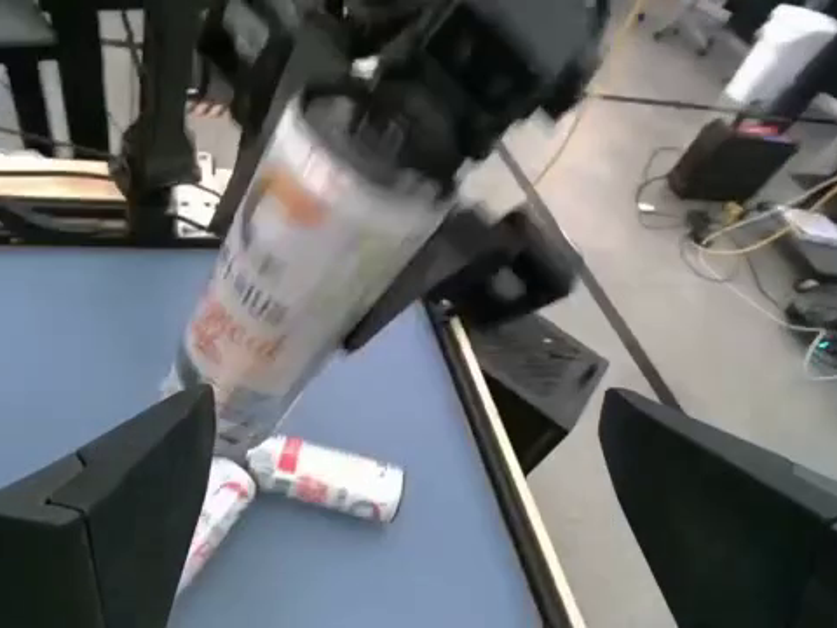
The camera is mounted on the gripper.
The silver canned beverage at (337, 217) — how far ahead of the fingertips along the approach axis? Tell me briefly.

0.101 m more.

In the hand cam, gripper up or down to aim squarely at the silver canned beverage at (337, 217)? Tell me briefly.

Camera frame says up.

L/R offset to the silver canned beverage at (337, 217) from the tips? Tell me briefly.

Roughly 0.021 m to the left.

